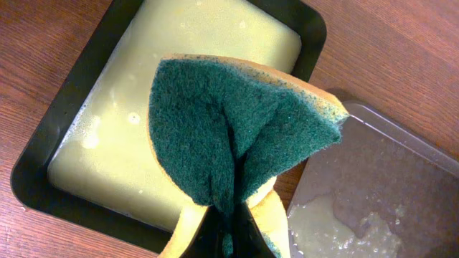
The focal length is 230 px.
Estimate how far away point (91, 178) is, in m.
0.217
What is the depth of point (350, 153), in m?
0.288
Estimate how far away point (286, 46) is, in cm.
27.0
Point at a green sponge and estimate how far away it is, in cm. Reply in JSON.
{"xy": [238, 127], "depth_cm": 8.6}
